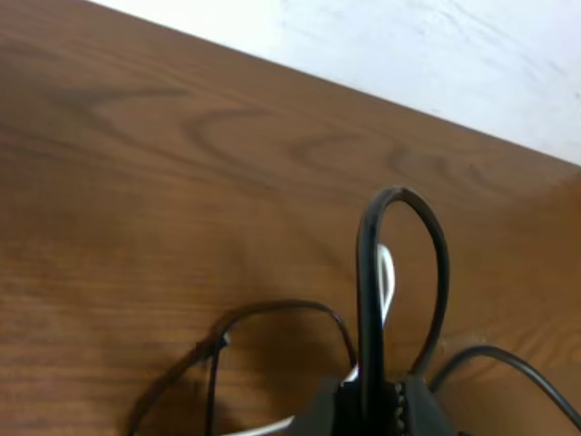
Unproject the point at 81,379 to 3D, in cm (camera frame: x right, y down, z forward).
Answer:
(-12.8, 10.1, 34.6)

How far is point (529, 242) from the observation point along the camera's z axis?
2.335 ft

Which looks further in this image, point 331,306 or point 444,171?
point 444,171

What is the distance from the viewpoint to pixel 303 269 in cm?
47.2

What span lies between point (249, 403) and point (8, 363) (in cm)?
15.9

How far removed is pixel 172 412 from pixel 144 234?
0.425ft

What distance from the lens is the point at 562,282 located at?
724 millimetres

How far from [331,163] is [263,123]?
83mm

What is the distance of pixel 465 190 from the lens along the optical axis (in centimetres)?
66.8

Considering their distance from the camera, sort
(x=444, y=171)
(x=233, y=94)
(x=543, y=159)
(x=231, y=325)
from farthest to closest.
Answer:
1. (x=543, y=159)
2. (x=444, y=171)
3. (x=233, y=94)
4. (x=231, y=325)

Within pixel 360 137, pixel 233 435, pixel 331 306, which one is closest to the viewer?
pixel 233 435

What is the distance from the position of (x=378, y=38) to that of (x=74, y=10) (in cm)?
27.9

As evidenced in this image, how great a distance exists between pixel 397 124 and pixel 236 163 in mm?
249

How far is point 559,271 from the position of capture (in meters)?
0.730

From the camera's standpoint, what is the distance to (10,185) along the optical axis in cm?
37.0

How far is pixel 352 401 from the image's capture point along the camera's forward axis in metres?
0.085

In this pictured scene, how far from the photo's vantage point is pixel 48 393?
334mm

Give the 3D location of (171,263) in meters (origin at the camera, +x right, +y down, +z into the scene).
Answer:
(-0.088, 0.034, 0.408)

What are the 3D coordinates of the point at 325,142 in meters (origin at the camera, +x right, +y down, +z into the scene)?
(0.039, -0.080, 0.551)

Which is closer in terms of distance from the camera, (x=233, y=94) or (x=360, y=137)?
(x=233, y=94)

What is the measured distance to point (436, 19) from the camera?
0.518 metres

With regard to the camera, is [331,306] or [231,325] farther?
[331,306]

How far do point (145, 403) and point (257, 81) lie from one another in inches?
12.40
